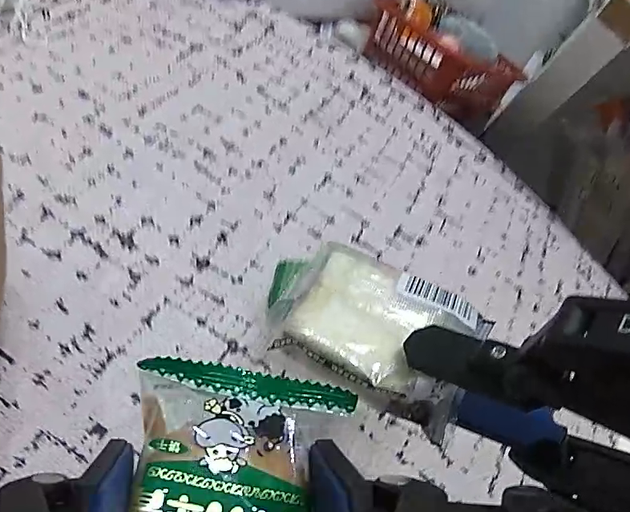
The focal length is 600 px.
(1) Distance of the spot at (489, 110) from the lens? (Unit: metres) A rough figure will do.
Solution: About 0.69 m
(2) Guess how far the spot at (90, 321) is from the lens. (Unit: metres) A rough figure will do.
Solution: About 0.28 m
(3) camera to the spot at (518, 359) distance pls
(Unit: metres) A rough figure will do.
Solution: About 0.17 m
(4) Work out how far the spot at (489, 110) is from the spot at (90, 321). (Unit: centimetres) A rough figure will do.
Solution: About 56 cm
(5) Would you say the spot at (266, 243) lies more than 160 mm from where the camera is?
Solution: Yes
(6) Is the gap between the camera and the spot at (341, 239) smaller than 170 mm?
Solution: No
